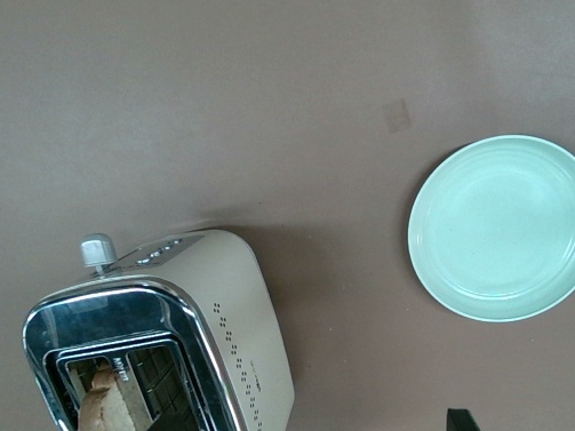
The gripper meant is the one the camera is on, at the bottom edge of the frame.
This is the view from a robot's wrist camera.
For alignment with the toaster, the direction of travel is left.
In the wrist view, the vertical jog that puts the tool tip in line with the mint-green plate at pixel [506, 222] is 2.7 inches up.
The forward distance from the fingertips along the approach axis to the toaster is 6.5 inches.
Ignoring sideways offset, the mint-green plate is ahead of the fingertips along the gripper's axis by 12.4 inches.
